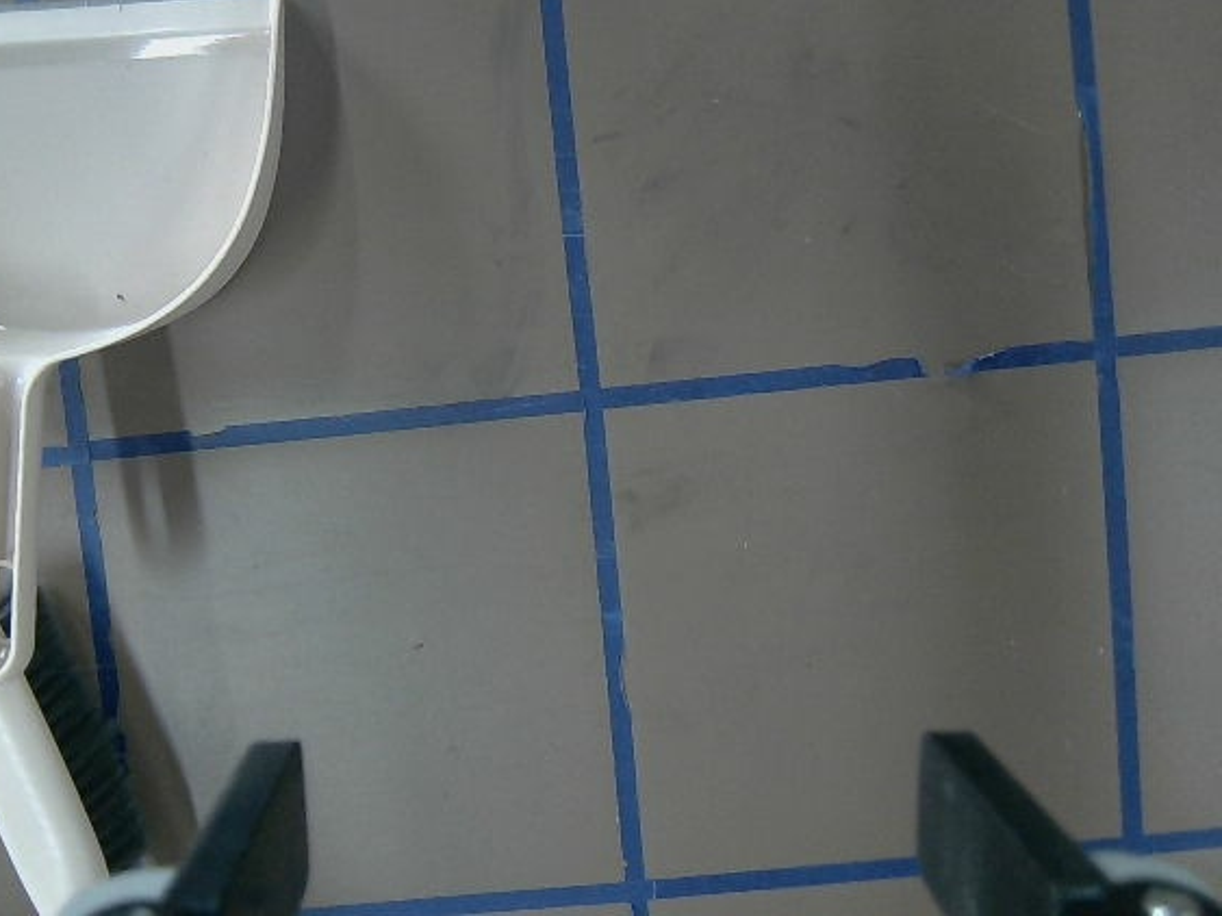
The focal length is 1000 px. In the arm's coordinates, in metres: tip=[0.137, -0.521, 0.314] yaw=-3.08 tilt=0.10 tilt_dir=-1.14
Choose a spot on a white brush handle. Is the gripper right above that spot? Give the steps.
White brush handle: pixel (9, 747)
Going straight down, the gripper lands at: (585, 517)
Offset right in the image: about -0.250 m
Offset up in the image: about -0.089 m
Image right, in the arm's axes = (cos(yaw), sin(yaw)) = (cos(-3.08), sin(-3.08)) = (-0.998, -0.062)
Image up, in the arm's axes = (-sin(yaw), cos(yaw)) = (0.062, -0.998)
Move = offset right * image right + offset up * image up = -0.250 * (-0.998, -0.062) + (-0.089) * (0.062, -0.998) = (0.244, 0.104) m
New position = tip + move = (0.137, -0.521) + (0.244, 0.104) = (0.381, -0.417) m
Length of the move = sqrt(0.244^2 + 0.104^2) = 0.265 m
Lined up (within 0.02 m)? 0.265 >= 0.02, so no
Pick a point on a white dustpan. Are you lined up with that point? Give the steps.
White dustpan: pixel (53, 172)
Going straight down, the gripper lands at: (585, 517)
Offset right in the image: about -0.243 m
Offset up in the image: about 0.166 m
Image right, in the arm's axes = (cos(yaw), sin(yaw)) = (cos(-3.08), sin(-3.08)) = (-0.998, -0.062)
Image up, in the arm's axes = (-sin(yaw), cos(yaw)) = (0.062, -0.998)
Move = offset right * image right + offset up * image up = -0.243 * (-0.998, -0.062) + 0.166 * (0.062, -0.998) = (0.253, -0.151) m
New position = tip + move = (0.137, -0.521) + (0.253, -0.151) = (0.390, -0.672) m
Length of the move = sqrt(0.253^2 + (-0.151)^2) = 0.295 m
Lined up (within 0.02 m)? 0.295 >= 0.02, so no
